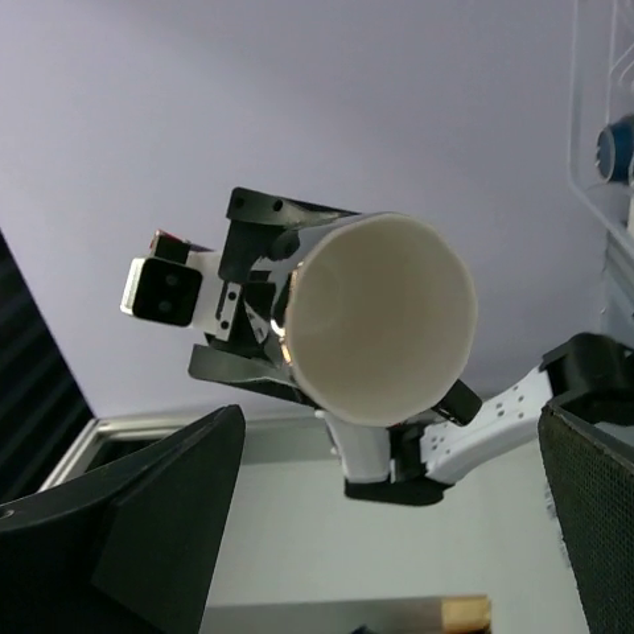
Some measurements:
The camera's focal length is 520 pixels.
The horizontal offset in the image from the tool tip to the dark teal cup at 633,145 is 0.204 m to the right.
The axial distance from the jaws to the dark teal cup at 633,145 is 0.315 m.
